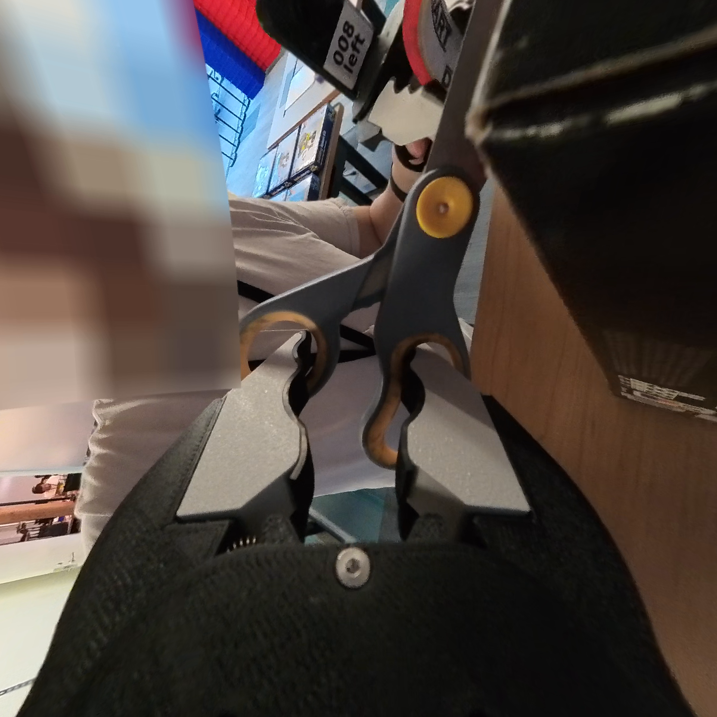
- Depth estimate for the spot at pixel (714, 701), please. Answer in a sentence.
- I'd say 0.165 m.
- How distant is the spot at pixel (714, 701) from the spot at pixel (527, 280)? Answer in a sentence.
- I'd say 0.286 m.
- How far from the spot at pixel (272, 461) is the spot at pixel (471, 222)? Tell me briefly.
- Close to 0.088 m.
- distance camera the spot at pixel (527, 280)
Tell me briefly.
- Roughly 0.277 m.
- Along the optical axis, what's the offset from the spot at pixel (433, 703) to the spot at pixel (272, 461)? Answer in a sentence.
- The spot at pixel (272, 461) is 0.035 m farther back.
- Compute the depth of the spot at pixel (471, 222) in camera coordinates. Tell me briefly.
- Depth: 0.091 m.
